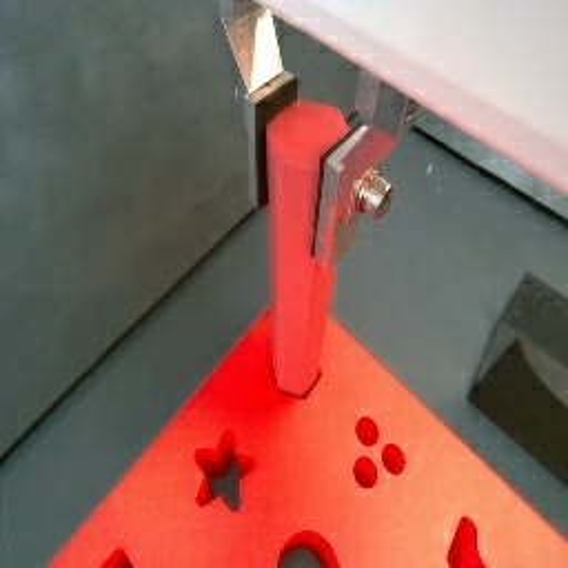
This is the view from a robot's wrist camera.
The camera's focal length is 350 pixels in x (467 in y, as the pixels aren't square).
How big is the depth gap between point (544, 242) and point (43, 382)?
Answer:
11.1 cm.
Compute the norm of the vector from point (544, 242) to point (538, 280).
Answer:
10.0 cm.
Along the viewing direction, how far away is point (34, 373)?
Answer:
26.6 cm.
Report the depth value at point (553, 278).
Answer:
35.7 cm.
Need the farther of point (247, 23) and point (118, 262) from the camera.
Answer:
Point (118, 262).
